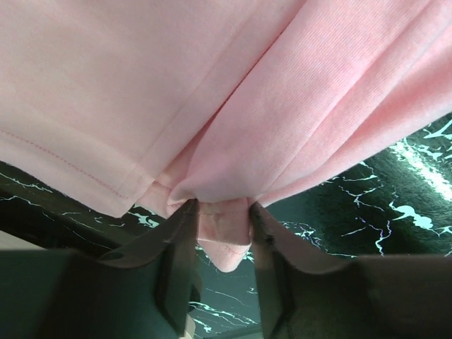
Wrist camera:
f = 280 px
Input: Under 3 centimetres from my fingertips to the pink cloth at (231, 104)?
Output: no
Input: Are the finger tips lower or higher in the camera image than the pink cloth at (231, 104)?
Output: lower
